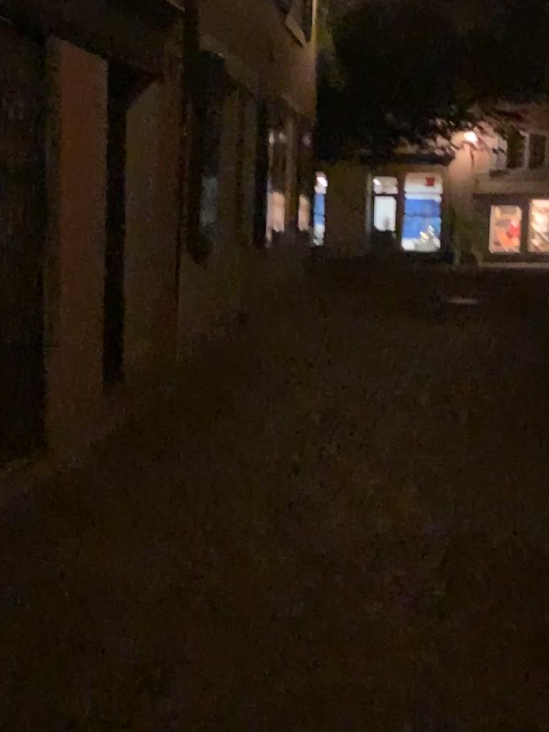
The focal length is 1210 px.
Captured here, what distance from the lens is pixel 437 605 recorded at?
435 centimetres

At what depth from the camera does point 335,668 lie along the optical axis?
12.5 feet

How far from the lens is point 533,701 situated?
11.7 ft

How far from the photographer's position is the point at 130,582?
176 inches
